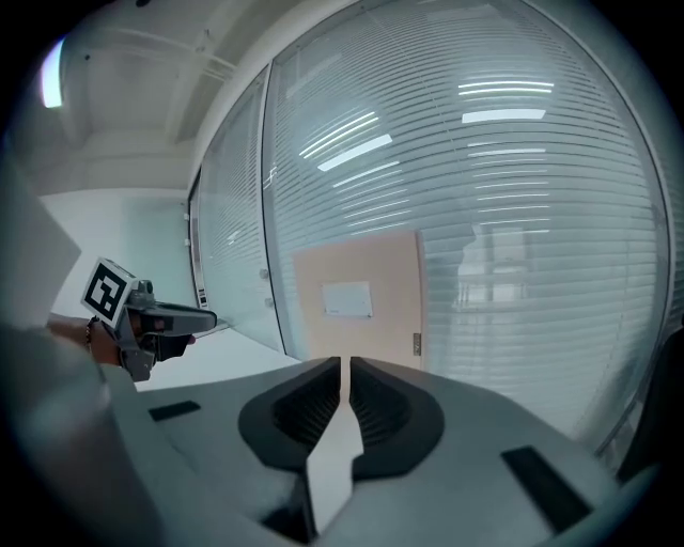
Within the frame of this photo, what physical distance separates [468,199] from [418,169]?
0.105m

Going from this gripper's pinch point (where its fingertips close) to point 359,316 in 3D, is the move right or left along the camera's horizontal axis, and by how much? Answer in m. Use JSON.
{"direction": "right", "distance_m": 0.032}

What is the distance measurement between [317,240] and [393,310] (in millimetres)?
264

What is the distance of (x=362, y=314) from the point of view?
0.242m

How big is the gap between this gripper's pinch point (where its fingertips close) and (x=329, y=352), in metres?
0.211

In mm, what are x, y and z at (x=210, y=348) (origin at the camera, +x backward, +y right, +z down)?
(-543, -575, 322)

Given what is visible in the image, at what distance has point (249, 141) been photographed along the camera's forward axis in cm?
55.7

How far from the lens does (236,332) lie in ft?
2.405

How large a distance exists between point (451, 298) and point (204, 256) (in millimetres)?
1457

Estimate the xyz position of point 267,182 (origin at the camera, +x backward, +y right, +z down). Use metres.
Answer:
(-0.486, -0.262, -0.320)

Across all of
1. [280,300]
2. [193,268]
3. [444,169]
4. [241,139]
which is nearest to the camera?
[444,169]

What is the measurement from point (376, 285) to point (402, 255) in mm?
55

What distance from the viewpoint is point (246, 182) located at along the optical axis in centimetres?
57.4

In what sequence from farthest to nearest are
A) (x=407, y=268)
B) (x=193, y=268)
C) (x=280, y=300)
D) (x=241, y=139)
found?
1. (x=193, y=268)
2. (x=241, y=139)
3. (x=280, y=300)
4. (x=407, y=268)

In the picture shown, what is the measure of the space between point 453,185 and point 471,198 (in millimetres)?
38

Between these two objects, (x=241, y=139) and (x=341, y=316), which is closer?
(x=341, y=316)

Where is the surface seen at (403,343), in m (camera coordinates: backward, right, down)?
(-0.213, 0.086, 0.099)

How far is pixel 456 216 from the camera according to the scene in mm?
231

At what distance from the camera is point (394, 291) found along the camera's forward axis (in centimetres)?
21.2

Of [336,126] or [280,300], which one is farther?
[280,300]

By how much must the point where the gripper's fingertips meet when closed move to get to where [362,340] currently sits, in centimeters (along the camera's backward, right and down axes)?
(-14.1, 3.8, 5.3)

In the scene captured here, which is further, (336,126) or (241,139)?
(241,139)

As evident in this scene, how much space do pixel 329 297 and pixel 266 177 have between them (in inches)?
19.56

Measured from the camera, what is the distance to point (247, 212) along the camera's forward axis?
576 millimetres

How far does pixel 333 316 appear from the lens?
0.895 ft

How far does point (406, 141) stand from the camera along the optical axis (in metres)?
0.251

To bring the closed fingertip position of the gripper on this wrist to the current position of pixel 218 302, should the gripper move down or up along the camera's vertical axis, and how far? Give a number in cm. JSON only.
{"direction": "down", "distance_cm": 13.4}
